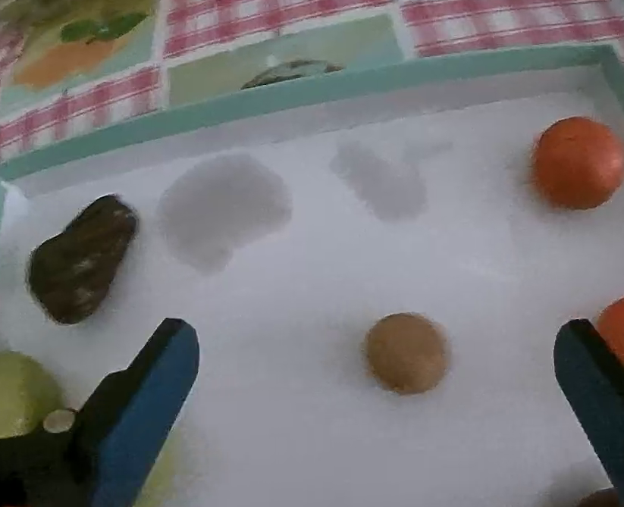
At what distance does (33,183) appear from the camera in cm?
19.9

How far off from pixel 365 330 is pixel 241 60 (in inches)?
5.49

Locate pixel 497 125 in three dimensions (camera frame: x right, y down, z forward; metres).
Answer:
(0.079, -0.054, 0.182)

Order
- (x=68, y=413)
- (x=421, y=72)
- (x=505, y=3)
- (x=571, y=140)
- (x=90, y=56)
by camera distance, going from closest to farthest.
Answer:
(x=68, y=413) < (x=571, y=140) < (x=421, y=72) < (x=505, y=3) < (x=90, y=56)

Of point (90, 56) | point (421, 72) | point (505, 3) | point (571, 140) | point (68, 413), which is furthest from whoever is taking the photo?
point (90, 56)

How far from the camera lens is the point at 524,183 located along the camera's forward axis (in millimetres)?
172

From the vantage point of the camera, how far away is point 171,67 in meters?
0.216

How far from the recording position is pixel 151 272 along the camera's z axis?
0.605 feet

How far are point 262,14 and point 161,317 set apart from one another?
15.7 cm

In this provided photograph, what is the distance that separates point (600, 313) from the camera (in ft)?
0.491

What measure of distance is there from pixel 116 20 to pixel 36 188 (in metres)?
0.119

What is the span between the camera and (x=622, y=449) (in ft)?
0.222

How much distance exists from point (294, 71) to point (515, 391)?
6.51 inches

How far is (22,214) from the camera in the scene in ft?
0.669

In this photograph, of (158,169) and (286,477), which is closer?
(286,477)

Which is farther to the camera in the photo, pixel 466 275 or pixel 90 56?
pixel 90 56

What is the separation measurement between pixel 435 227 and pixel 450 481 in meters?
0.095

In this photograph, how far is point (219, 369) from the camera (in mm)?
167

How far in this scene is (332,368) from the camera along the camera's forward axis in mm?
162

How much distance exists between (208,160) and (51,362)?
0.378 ft

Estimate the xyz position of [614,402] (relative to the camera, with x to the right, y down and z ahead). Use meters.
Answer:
(0.057, 0.031, 0.073)

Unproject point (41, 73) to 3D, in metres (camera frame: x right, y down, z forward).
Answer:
(-0.173, -0.103, 0.238)
